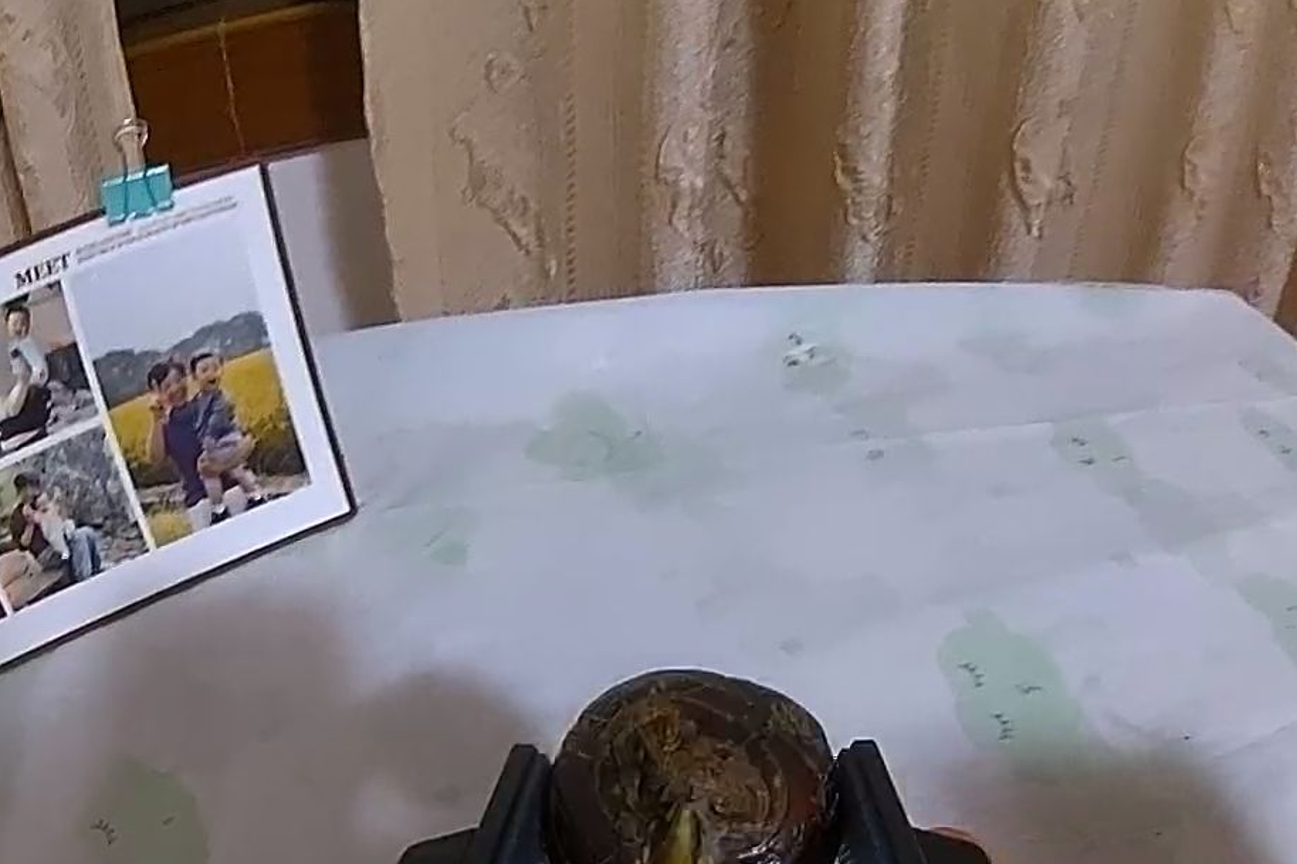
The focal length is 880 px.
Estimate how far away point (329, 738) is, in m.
0.251
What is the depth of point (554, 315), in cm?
40.3
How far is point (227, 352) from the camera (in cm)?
28.1
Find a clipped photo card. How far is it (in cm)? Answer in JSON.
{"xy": [83, 423], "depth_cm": 25.5}
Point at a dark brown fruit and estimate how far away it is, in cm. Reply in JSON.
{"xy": [690, 846], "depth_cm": 9.7}
